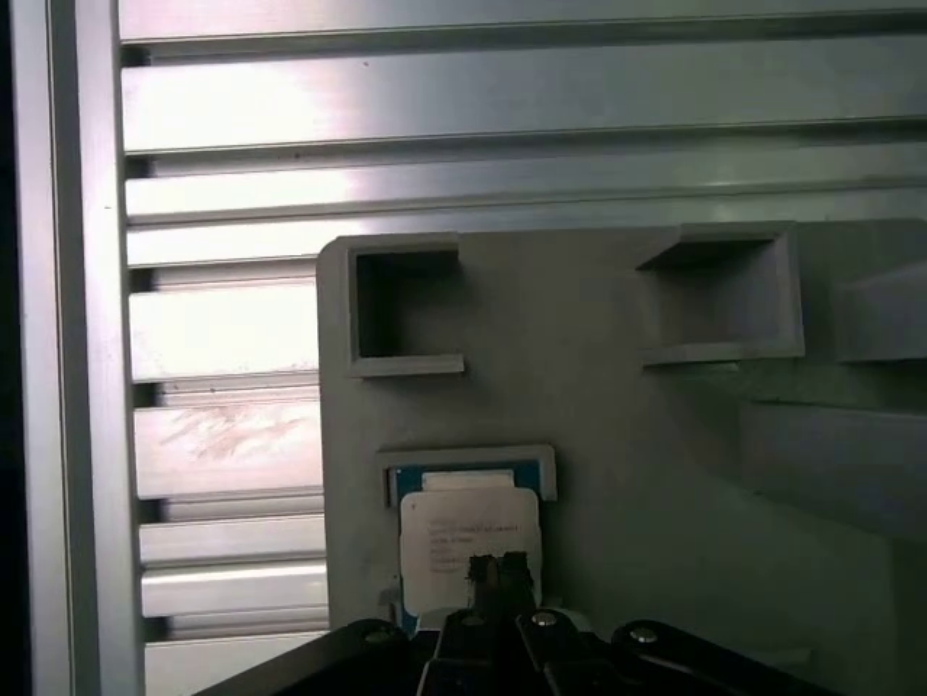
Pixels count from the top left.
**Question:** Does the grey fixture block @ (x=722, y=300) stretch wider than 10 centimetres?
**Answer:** Nope.

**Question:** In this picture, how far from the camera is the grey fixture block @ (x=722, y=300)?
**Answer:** I'd say 19.0 centimetres.

